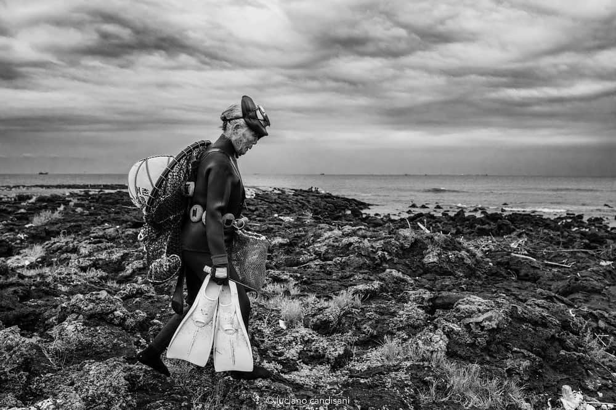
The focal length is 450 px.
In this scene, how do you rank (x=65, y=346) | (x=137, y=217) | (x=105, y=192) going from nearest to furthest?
(x=65, y=346), (x=137, y=217), (x=105, y=192)

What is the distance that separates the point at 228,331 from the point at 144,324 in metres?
1.92

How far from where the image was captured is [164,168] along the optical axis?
3.81 meters

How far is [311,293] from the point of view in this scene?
7.06 meters

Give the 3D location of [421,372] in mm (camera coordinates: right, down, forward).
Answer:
(1127, 1665, 4488)

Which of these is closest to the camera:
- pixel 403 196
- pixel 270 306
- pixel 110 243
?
pixel 270 306

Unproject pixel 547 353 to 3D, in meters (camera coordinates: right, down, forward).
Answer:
(2.61, 1.61, 4.93)

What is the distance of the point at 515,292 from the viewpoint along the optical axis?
7.45 metres

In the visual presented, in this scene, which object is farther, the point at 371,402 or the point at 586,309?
the point at 586,309

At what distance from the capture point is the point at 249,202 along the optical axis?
2362 cm

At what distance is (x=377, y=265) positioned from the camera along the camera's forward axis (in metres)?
8.70

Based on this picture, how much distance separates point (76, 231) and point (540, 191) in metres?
74.5

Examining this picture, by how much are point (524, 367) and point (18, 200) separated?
90.2ft

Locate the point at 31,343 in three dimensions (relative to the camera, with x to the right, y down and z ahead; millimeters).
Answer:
(-2714, 1359, 4445)

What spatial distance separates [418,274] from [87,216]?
12.7m

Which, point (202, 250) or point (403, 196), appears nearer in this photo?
point (202, 250)

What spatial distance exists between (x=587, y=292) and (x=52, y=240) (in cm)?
1220

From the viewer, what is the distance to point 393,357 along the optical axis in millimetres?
4855

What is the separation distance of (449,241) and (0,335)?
7.79 metres

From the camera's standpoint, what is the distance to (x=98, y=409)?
3658mm

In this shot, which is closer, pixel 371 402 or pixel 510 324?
pixel 371 402

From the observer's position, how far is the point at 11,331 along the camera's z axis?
14.3ft

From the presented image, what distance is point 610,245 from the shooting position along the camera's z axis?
52.5ft
